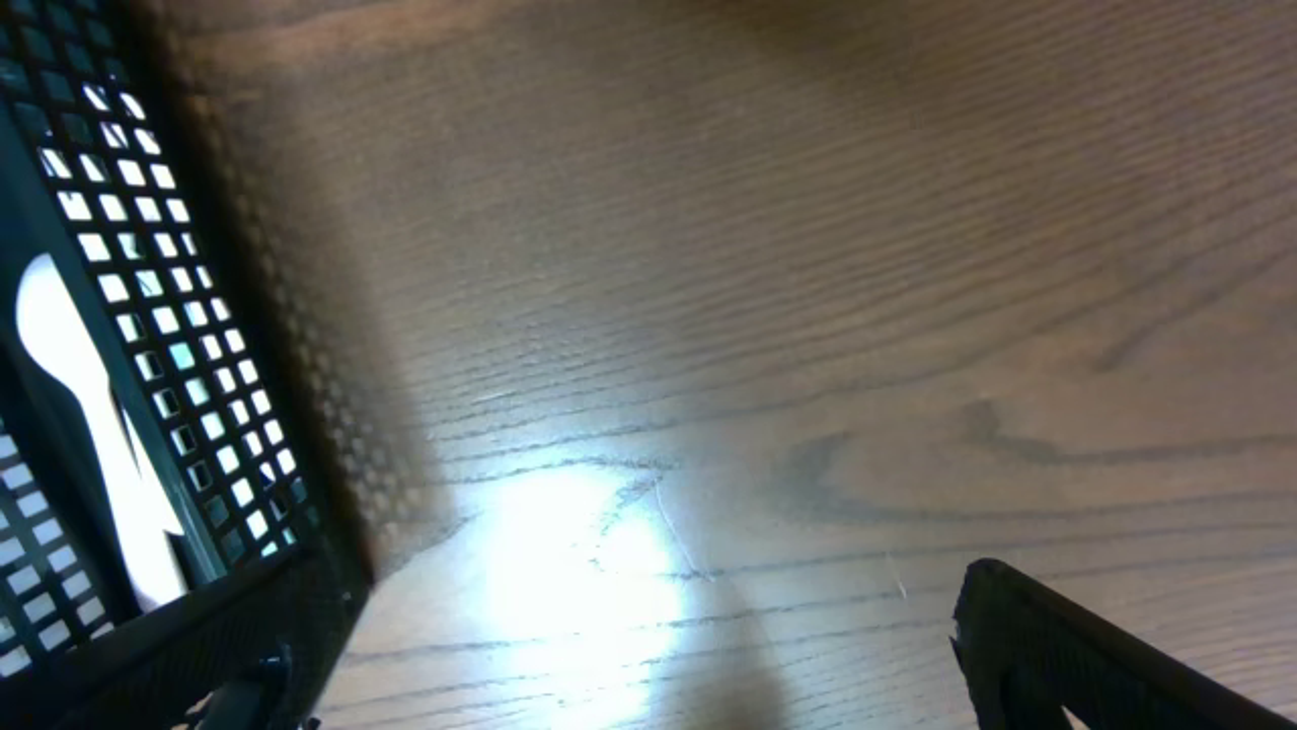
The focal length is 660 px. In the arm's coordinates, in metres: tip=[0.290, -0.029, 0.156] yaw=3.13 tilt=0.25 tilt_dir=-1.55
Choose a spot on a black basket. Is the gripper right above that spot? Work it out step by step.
Black basket: at (110, 201)
Going straight down, the gripper lands at: (648, 372)
Error right in the image ≈ -0.165 m
Error up in the image ≈ 0.063 m
Image right, in the arm's axes = (cos(yaw), sin(yaw)) = (cos(3.13), sin(3.13)) = (-1.000, 0.012)
Image up, in the arm's axes = (-sin(yaw), cos(yaw)) = (-0.012, -1.000)
Move = error right × image right + error up × image up = -0.165 × (-1.000, 0.012) + 0.063 × (-0.012, -1.000) = (0.164, -0.065) m
New position = tip + move = (0.290, -0.029) + (0.164, -0.065) = (0.454, -0.094) m
Distance to move = √(0.164² + (-0.065)²) = 0.176 m
Lined up (within 0.02 m)? 0.176 ≥ 0.02, so no
